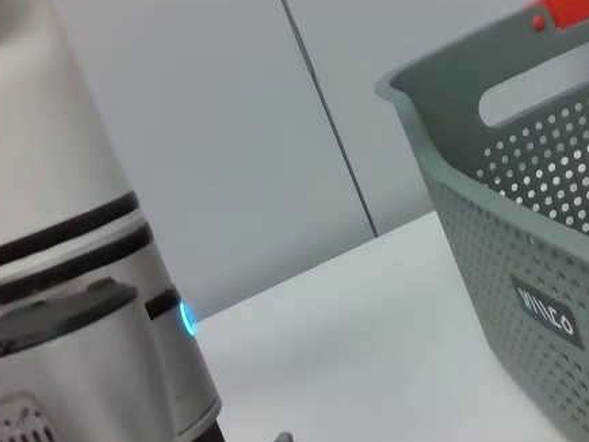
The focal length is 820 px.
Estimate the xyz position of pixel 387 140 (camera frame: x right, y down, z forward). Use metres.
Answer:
(0.089, -0.077, 0.775)

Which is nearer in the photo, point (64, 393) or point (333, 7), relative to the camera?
point (64, 393)

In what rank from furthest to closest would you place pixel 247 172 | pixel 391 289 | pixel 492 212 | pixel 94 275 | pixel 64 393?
pixel 247 172 → pixel 391 289 → pixel 492 212 → pixel 94 275 → pixel 64 393

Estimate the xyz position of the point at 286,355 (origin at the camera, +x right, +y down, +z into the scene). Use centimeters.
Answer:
(-0.6, 10.3, 63.3)

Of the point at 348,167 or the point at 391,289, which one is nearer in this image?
the point at 391,289

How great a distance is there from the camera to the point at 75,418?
0.817 ft

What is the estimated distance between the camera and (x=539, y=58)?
51.2cm

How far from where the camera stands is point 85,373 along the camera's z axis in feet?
0.817

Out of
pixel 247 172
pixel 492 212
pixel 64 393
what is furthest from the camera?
pixel 247 172

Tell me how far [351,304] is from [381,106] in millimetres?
205

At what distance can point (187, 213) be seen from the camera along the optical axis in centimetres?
75.8

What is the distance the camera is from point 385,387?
54.3 centimetres

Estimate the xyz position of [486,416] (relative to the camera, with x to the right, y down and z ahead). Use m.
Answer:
(0.111, 0.113, 0.474)

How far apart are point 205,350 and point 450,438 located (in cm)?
27.8

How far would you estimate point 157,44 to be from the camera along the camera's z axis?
70.8 centimetres

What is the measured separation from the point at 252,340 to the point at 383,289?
115 millimetres

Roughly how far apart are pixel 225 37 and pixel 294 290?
230 mm

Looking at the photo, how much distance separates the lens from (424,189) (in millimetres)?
795

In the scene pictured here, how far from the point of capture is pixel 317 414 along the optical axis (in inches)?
21.56

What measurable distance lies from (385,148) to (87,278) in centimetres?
52.1

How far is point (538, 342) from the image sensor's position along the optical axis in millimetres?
390

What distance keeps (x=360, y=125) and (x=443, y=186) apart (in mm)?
350

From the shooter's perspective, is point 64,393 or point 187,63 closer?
point 64,393
